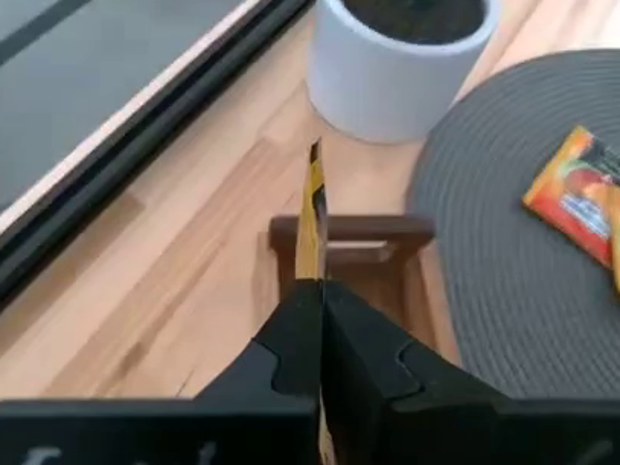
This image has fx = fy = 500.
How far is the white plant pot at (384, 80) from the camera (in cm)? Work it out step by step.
Physical span: about 8.6 cm
Opposite edges: (316, 22), (470, 70)
Span in the image = sqrt((470 - 316)^2 + (70 - 22)^2) = 161 px
Distance = focal length * physical span / span in the image = 500 * 8.6 / 161 = 26.7 cm
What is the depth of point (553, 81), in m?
0.335
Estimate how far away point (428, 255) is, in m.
0.214
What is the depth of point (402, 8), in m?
0.256
